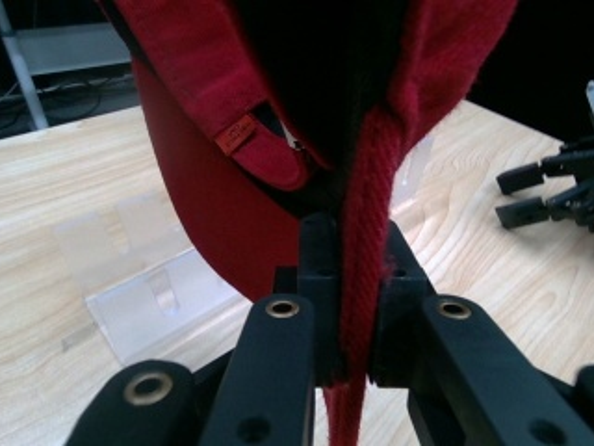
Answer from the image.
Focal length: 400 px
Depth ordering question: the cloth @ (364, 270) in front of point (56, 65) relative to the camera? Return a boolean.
True

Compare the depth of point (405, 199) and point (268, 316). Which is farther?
point (405, 199)

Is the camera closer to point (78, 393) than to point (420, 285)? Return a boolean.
False

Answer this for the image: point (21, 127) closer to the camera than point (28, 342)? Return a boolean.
False

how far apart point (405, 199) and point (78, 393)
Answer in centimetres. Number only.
30.8

